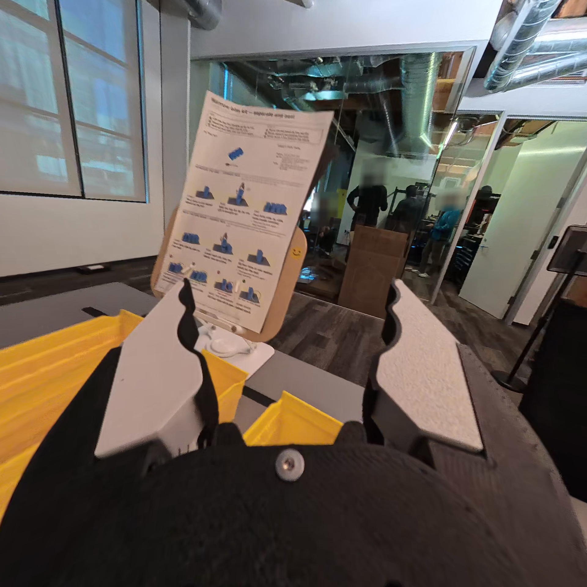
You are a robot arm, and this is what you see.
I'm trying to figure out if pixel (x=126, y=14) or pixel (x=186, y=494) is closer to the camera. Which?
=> pixel (x=186, y=494)
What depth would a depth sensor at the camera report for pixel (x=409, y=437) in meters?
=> 0.06 m
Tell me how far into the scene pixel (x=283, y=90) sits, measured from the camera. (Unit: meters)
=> 3.97 m
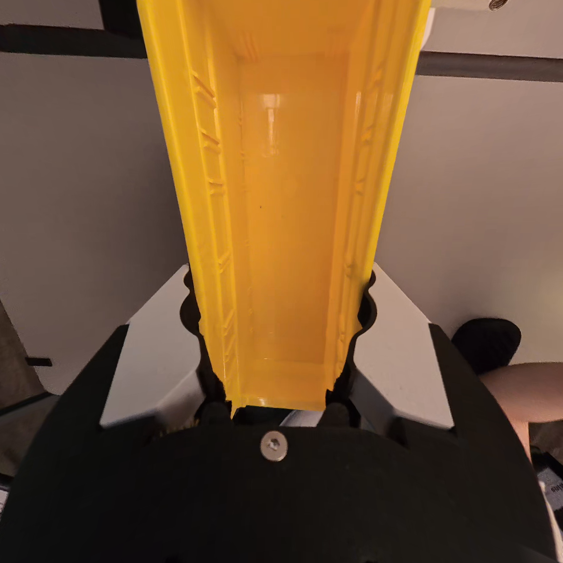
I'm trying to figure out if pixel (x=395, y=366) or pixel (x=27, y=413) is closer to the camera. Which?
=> pixel (x=395, y=366)
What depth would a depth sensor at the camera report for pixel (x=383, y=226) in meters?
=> 0.38 m
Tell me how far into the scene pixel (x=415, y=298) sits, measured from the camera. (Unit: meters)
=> 0.44 m
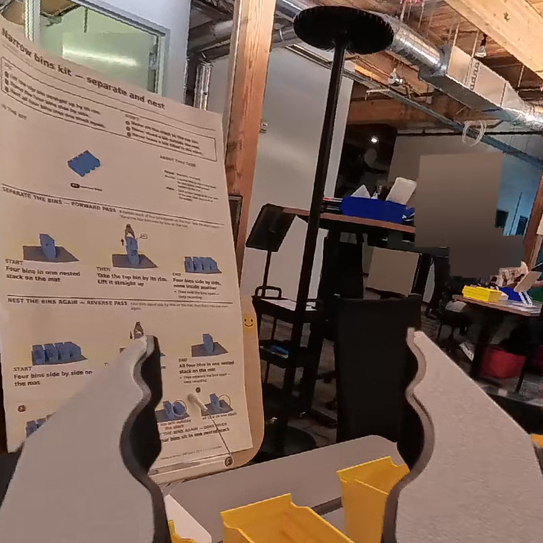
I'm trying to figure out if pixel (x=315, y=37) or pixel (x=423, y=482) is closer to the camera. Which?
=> pixel (x=423, y=482)
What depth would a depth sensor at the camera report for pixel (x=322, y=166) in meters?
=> 2.26 m
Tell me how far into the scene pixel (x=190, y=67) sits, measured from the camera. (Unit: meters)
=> 5.06 m
